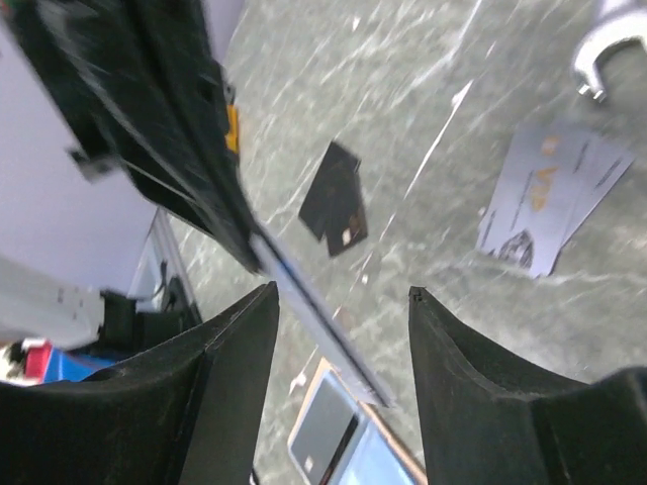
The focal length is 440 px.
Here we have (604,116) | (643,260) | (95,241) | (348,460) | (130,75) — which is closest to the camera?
(130,75)

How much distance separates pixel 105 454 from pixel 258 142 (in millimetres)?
545

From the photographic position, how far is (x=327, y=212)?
16.83 inches

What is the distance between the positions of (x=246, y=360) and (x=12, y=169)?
782 millimetres

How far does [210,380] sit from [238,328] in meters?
0.021

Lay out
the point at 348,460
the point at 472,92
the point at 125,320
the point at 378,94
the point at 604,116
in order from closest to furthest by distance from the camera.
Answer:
the point at 604,116
the point at 472,92
the point at 348,460
the point at 378,94
the point at 125,320

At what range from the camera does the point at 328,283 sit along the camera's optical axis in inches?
16.28

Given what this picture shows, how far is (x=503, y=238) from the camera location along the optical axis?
10.66 inches

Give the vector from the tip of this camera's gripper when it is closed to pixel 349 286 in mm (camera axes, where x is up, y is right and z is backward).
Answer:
(-21, 17, -240)

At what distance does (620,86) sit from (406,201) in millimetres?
162

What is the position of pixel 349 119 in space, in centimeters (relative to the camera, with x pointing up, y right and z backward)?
(11.9, 2.6, -42.4)

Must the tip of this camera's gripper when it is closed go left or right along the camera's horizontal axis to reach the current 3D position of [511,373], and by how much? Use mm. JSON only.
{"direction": "right", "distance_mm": 26}

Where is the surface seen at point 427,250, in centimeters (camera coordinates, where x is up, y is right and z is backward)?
(-0.6, 7.8, -32.3)

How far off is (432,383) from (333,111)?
39.0 cm

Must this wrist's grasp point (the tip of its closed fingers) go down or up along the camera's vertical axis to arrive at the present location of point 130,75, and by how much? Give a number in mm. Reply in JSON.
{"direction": "up", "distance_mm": 80}

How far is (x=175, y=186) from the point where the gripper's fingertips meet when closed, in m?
0.102

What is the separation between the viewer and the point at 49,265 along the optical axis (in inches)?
33.04

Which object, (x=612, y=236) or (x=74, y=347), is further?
(x=74, y=347)

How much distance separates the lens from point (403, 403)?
12.61 inches

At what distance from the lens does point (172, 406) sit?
6.7cm

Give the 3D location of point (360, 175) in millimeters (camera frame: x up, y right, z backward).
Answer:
(61, 34, -399)

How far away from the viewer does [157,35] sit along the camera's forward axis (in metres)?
0.166

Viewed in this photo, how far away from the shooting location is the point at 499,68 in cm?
29.3

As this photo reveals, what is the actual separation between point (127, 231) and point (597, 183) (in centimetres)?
83.3

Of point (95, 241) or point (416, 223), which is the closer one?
point (416, 223)

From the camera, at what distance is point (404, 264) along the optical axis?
339 mm

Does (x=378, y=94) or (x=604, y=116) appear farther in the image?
(x=378, y=94)
